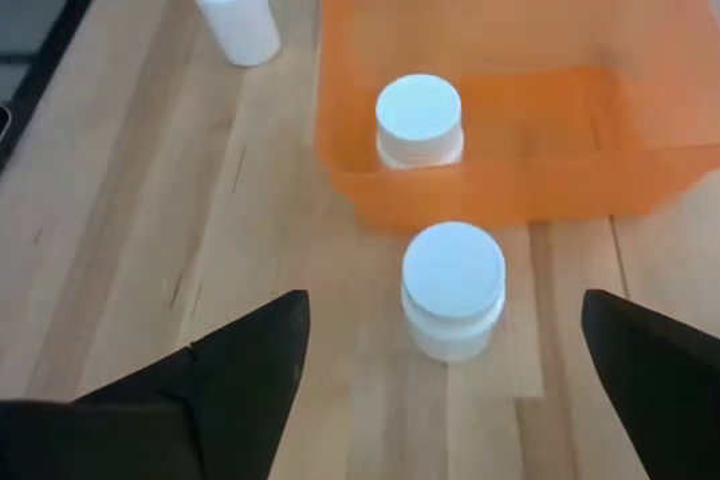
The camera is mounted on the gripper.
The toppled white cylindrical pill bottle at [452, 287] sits 3.9 cm from the gripper's fingertips.
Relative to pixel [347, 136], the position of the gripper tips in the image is lower.
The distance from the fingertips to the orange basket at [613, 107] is 21.6 cm.
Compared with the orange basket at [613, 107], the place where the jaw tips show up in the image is lower.
